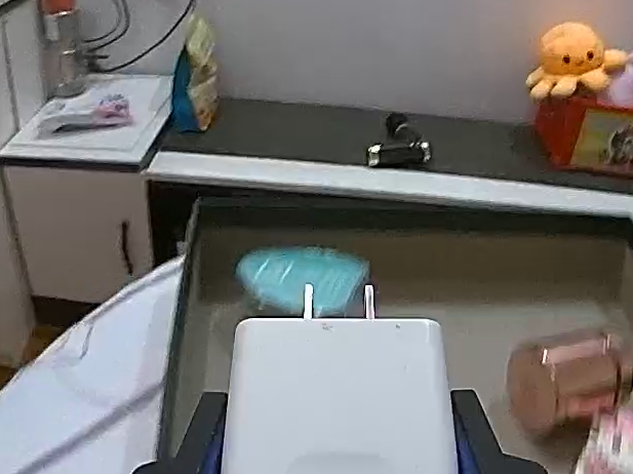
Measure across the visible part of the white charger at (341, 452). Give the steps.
Physical span ≈ 3.7 cm
Opposite edges: (223, 449), (456, 455)
Span in pixels = √((456 - 223)² + (455 - 449)²) = 233 px
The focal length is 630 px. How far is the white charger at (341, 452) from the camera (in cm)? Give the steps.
Depth = focal length × physical span / span in pixels = 630 × 3.7 / 233 = 10.0 cm
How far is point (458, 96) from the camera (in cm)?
139.5
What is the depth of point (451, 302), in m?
0.39
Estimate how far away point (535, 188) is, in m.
1.17
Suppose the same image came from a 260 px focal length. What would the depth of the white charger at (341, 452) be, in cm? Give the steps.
Depth = focal length × physical span / span in pixels = 260 × 3.7 / 233 = 4.1 cm
